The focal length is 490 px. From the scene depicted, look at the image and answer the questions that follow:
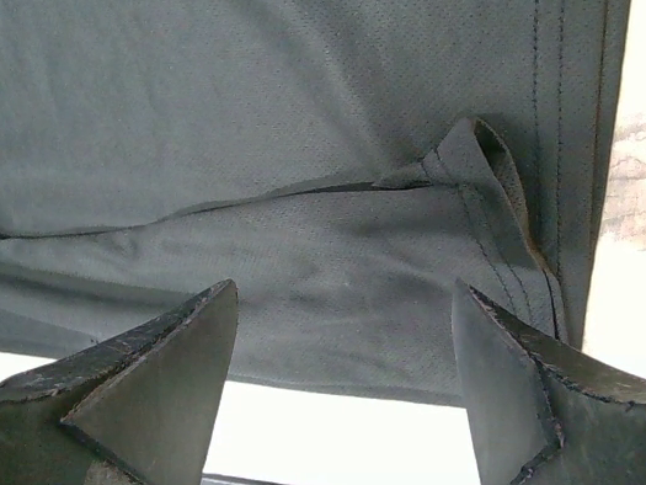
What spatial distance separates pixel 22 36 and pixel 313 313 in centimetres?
16.5

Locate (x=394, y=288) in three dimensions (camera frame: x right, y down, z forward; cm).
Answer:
(2.9, 1.9, 19.7)

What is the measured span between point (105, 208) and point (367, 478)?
7.62 inches

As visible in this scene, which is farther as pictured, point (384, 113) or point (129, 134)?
point (129, 134)

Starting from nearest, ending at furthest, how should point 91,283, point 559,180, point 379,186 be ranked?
point 559,180 → point 379,186 → point 91,283

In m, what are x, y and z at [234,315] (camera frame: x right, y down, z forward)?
(-0.027, 0.022, 0.150)

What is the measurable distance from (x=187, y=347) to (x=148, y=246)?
13.7 cm

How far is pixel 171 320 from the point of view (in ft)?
0.364

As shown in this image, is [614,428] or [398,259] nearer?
[614,428]

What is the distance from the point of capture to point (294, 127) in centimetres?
17.9

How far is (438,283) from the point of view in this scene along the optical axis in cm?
18.8

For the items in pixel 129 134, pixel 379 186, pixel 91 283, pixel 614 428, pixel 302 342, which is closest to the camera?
pixel 614 428

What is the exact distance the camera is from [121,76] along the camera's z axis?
0.639 feet

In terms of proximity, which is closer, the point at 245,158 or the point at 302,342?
the point at 245,158

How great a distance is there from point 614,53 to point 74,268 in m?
0.258

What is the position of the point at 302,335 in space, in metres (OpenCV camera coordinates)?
(-0.009, 0.043, 0.227)

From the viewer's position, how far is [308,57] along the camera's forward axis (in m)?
0.164

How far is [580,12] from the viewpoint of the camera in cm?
13.0

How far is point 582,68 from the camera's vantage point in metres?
0.136

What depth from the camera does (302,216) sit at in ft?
0.641

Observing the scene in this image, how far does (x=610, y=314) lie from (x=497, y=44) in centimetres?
10.5

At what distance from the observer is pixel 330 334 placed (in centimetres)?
22.1

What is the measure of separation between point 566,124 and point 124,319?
0.225 meters
